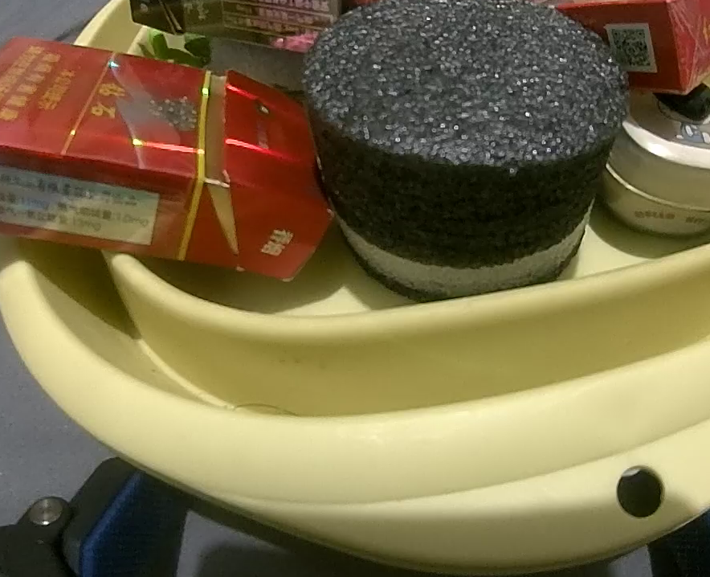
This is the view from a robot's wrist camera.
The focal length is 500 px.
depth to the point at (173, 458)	6.7 centimetres
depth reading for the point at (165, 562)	9.1 centimetres
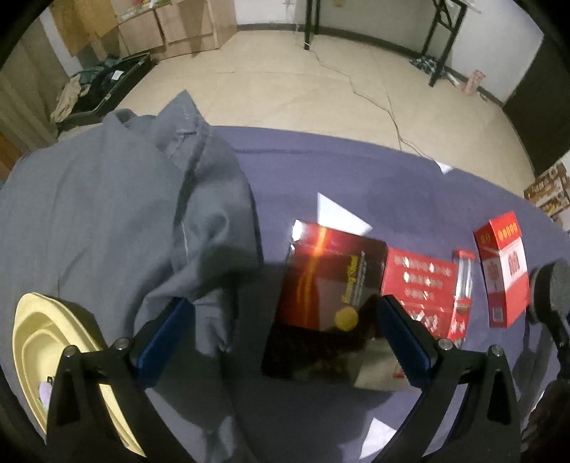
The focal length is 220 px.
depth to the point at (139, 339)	6.4 centimetres
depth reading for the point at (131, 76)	84.9 centimetres
